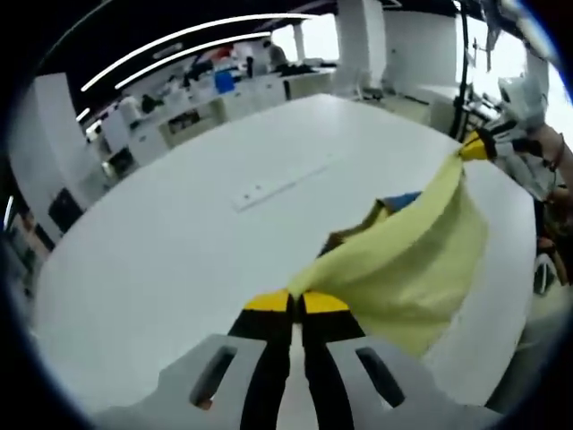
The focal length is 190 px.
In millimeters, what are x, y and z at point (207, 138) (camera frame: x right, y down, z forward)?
(-352, -295, 679)

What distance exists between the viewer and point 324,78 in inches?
86.87

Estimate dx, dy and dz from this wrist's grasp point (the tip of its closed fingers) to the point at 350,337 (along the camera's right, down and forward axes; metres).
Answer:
(0.025, 0.000, -0.063)

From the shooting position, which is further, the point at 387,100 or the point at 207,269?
the point at 387,100

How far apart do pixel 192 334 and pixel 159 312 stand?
0.077m

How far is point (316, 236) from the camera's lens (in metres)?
0.288

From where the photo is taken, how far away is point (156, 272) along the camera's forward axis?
0.887 feet

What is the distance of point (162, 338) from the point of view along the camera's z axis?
186 mm

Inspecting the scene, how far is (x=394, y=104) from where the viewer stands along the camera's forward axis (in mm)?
3117

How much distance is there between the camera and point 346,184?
366 millimetres

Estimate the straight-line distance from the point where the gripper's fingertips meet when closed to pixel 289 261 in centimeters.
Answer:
14.3

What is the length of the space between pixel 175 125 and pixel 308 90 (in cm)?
310.4

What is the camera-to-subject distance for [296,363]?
0.543 ft

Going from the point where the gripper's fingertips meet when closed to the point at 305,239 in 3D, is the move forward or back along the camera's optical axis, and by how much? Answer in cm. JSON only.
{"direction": "forward", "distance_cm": 16.4}

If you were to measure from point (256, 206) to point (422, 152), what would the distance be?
46.2 cm

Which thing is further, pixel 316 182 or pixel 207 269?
pixel 316 182

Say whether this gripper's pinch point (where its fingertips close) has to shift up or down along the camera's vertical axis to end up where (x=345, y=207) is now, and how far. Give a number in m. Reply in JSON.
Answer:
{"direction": "up", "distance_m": 0.057}

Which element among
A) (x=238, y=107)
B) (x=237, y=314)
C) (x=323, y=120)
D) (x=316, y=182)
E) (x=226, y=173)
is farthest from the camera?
(x=238, y=107)

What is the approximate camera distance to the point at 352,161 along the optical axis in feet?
1.385

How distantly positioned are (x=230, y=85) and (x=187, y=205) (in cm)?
207.7

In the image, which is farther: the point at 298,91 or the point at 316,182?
the point at 298,91

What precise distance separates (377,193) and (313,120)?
0.431 m

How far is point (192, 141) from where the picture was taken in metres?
0.697

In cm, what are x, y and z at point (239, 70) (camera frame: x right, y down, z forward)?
(-152.9, -396.3, 414.0)

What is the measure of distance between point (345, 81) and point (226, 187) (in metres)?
2.424

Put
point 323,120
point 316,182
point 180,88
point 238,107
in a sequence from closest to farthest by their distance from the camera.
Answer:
point 316,182 < point 323,120 < point 238,107 < point 180,88

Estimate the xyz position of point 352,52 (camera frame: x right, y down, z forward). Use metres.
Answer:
(1.308, -3.537, 2.999)
